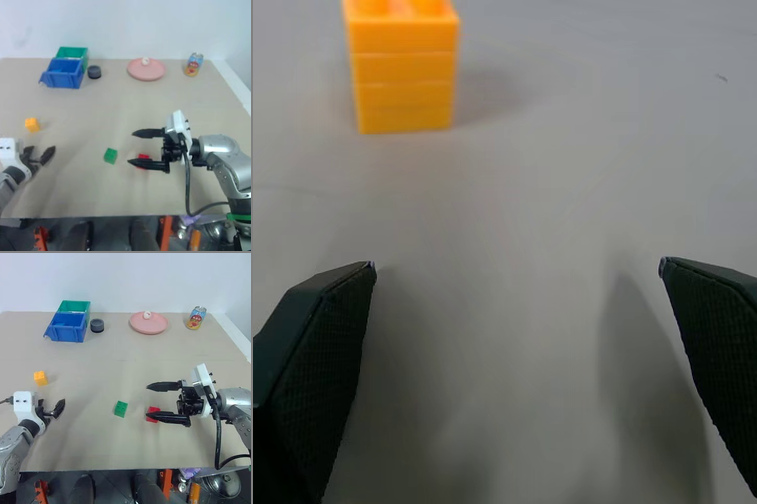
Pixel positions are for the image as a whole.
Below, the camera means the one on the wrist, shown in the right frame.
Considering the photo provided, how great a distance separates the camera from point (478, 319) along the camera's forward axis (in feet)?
0.330

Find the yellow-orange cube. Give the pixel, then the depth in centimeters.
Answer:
(405, 66), 12.0 centimeters

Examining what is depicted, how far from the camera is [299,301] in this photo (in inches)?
2.71

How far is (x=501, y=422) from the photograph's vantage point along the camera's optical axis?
8.8cm

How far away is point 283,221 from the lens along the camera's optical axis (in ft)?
0.358

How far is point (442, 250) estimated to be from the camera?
0.111 metres

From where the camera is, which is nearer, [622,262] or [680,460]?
[680,460]

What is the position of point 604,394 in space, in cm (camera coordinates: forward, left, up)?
(9.4, -2.2, -3.2)

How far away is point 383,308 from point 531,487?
0.051 metres

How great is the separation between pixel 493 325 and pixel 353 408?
36mm

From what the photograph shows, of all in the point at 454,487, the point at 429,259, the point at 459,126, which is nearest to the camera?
the point at 454,487

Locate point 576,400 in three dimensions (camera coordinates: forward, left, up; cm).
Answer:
(9.4, -1.6, -3.4)

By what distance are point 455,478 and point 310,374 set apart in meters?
0.037

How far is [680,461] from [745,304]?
4.0cm

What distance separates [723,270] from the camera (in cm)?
8.8

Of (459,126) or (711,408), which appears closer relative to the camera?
(711,408)

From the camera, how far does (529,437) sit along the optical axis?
0.087 m

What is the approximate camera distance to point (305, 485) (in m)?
0.061
